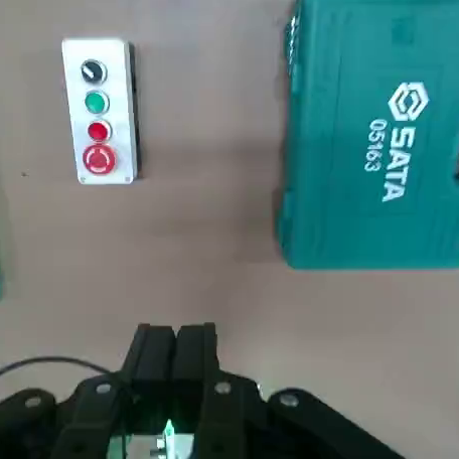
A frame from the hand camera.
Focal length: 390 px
How far is the white button box at (x=85, y=112) to the black selector knob at (x=93, y=71) (inches)? -> 2 inches.
Work out how long the white button box is. Use inches. -> 7 inches.
How wide is the white button box, so I know how far to open the claw (inches)? -> 3 inches.
Confirm or deny: the large red emergency stop button at (x=100, y=159) is wider than 1 inch. -> Yes.
Along the viewing direction, how far away is the smaller red button at (x=100, y=131) (inches)? -> 18 inches.
